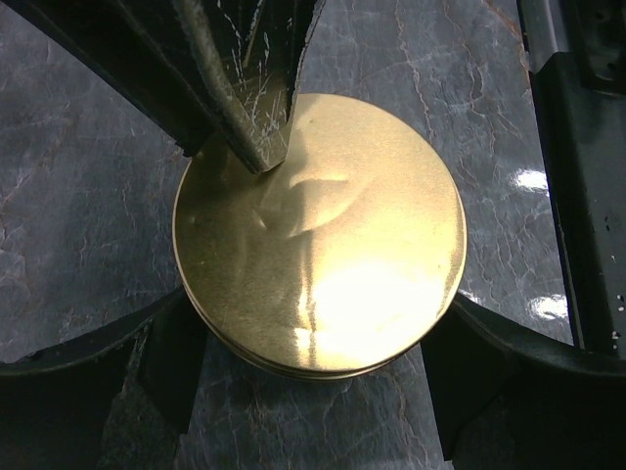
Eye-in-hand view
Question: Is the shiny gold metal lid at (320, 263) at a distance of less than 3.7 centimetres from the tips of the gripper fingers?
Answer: no

